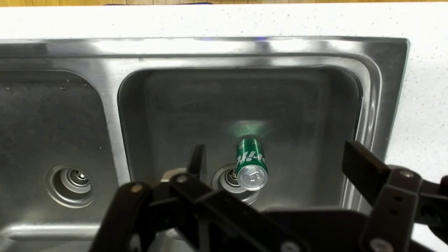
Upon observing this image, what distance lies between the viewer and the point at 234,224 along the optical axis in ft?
0.265

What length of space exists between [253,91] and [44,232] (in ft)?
1.843

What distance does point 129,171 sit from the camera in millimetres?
422

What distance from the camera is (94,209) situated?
1.932 ft

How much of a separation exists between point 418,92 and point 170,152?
0.426 m

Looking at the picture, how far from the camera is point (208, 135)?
516 mm

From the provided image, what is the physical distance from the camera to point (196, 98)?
0.484 m

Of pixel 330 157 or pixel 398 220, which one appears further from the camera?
pixel 330 157

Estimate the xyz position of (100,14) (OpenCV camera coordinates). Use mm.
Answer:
(-169, -150, 346)

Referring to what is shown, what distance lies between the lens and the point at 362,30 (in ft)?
1.035

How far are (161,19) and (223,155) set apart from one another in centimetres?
29.1

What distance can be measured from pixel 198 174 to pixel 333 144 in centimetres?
37.0

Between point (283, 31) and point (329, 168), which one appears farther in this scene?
point (329, 168)

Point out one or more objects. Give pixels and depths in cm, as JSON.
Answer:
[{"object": "can", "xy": [251, 153], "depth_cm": 45.4}]

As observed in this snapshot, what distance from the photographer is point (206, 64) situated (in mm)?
375

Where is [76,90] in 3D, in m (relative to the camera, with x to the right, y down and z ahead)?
(-0.281, -0.068, 0.485)

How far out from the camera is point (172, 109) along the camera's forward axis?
49.2cm

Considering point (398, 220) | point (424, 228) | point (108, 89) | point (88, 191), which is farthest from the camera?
point (88, 191)
